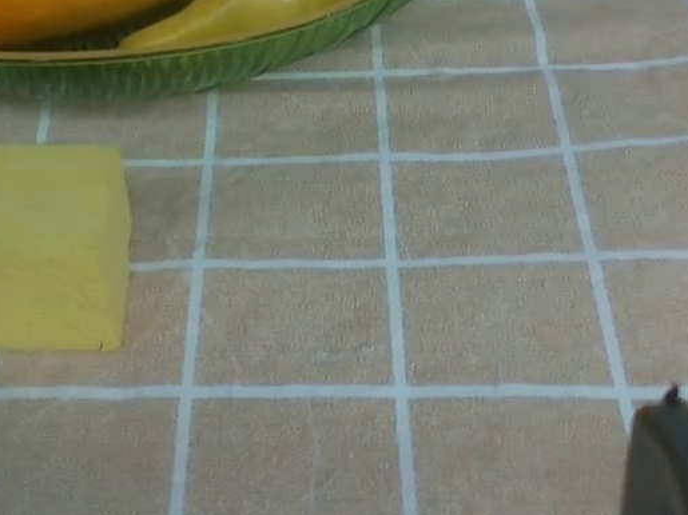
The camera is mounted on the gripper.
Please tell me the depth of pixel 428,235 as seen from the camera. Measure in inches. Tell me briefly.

It's about 12.1 inches away.

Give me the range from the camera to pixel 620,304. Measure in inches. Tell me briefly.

I'd estimate 11.5 inches.

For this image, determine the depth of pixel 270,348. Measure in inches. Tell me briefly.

11.1 inches.

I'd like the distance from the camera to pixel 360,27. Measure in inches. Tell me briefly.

Depth: 13.3 inches.

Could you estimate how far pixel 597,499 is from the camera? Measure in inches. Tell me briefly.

Around 10.1 inches.

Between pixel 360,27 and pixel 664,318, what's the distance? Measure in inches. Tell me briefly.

Estimated: 4.5 inches.

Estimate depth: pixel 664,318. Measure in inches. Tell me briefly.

That's 11.4 inches.

